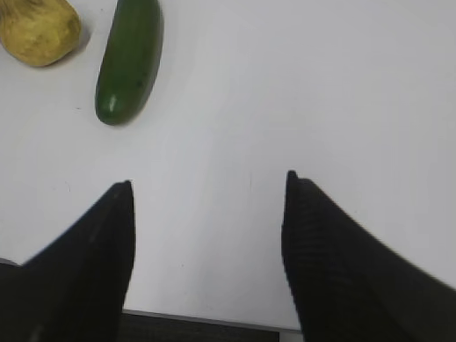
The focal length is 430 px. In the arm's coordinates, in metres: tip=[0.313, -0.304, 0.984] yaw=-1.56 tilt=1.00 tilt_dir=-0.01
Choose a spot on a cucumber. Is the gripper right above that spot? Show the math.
Cucumber: pixel (129, 48)
Spot straight below the gripper: (195, 326)
Offset right in the picture ~ -0.064 m
Offset up in the picture ~ 0.230 m
Picture right, in the arm's axes = (cos(yaw), sin(yaw)) = (cos(-1.56), sin(-1.56)) = (0.011, -1.000)
Picture up, in the arm's axes = (-sin(yaw), cos(yaw)) = (1.000, 0.011)
Move = offset right * picture right + offset up * picture up = -0.064 * (0.011, -1.000) + 0.230 * (1.000, 0.011) = (0.229, 0.067) m
Goal = tip + move = (0.313, -0.304) + (0.229, 0.067) = (0.542, -0.237) m
Length of the move = sqrt(0.229**2 + 0.067**2) = 0.239 m
Lined up (within 0.02 m)? 0.239 >= 0.02, so no
